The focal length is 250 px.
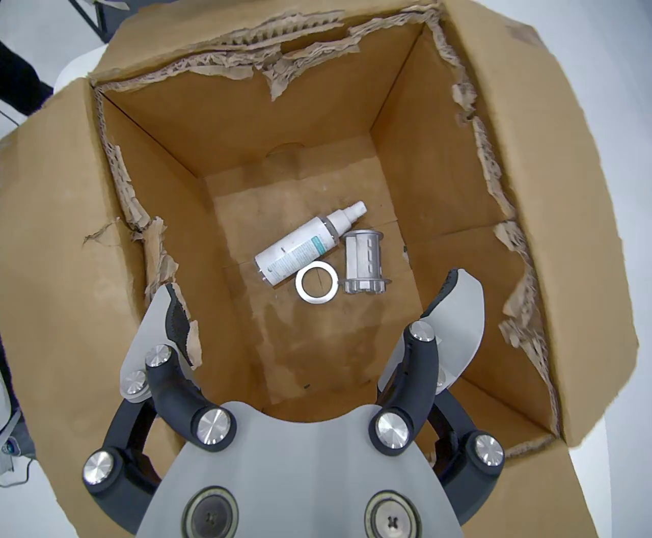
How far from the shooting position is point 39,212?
144mm

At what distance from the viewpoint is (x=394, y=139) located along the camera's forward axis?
25.5 centimetres

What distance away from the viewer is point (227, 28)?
0.145 metres

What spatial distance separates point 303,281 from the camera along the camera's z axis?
0.292 meters

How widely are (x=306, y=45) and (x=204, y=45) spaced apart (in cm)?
6.6

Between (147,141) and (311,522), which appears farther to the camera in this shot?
(147,141)

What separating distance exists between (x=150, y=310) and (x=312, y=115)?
0.223m

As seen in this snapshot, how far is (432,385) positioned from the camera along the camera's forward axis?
0.226 feet

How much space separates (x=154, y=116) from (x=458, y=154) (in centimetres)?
23.4

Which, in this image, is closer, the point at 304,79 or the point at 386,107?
the point at 304,79

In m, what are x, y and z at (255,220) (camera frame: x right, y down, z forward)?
(-0.070, -0.049, 0.295)

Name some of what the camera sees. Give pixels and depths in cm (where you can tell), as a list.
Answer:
- teal-banded label [292, 249]: 26.3 cm
- flat white ring [298, 282]

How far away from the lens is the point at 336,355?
0.293 m

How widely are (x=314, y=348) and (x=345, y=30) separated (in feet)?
0.966

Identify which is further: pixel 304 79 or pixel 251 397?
pixel 251 397

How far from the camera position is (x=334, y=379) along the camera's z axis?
0.292 meters

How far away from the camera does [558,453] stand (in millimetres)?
149

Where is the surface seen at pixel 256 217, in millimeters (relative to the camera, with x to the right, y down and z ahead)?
(-69, -52, 295)
